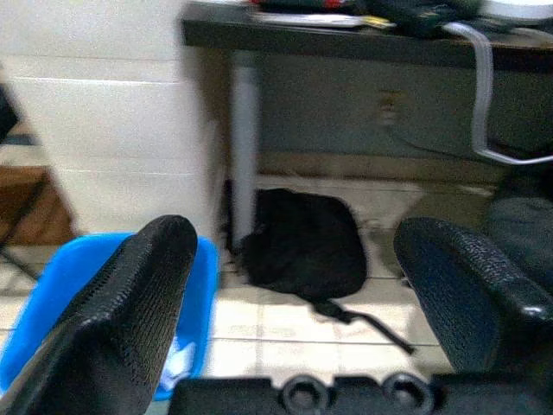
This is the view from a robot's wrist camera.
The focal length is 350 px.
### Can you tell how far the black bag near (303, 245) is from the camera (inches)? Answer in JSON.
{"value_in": 36.9}

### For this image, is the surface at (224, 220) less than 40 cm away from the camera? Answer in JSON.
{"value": false}

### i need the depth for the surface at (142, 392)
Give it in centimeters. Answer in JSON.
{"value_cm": 6.9}

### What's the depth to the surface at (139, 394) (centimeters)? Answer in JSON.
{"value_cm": 6.8}

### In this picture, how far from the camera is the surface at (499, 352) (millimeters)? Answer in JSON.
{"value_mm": 63}

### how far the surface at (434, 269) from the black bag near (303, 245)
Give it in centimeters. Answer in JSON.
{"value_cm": 86.1}

